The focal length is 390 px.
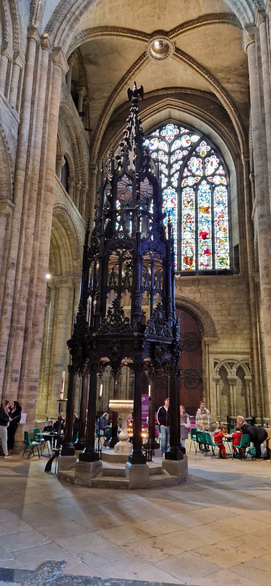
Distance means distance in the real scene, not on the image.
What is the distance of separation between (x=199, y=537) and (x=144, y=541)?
598 mm

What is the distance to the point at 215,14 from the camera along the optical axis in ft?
51.6

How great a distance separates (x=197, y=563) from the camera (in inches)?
130

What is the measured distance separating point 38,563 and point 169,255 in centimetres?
578

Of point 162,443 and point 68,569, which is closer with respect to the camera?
point 68,569

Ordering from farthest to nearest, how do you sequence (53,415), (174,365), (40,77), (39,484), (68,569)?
(53,415), (40,77), (174,365), (39,484), (68,569)

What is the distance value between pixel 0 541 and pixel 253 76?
13.1 m

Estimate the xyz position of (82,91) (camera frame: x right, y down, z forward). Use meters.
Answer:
(-2.50, -9.55, 18.22)

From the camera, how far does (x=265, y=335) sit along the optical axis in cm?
1003

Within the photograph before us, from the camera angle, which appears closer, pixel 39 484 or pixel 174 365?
pixel 39 484

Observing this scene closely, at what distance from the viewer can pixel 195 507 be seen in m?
5.06

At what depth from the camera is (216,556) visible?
3.47 meters

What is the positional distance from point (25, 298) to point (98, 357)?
4335mm

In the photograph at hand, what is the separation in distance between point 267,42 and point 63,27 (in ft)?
22.0

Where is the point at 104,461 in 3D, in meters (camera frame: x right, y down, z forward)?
(-0.58, 3.23, 7.37)

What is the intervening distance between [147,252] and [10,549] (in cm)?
522

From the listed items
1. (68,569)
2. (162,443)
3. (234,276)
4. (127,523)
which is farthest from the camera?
(234,276)

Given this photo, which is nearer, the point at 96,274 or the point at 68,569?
the point at 68,569

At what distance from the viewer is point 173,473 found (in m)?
6.56

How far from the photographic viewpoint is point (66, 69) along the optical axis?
43.0ft

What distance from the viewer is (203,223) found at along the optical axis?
1945cm

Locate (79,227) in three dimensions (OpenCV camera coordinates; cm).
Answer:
(-246, -287, 1683)

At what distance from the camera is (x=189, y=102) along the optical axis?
20.1m
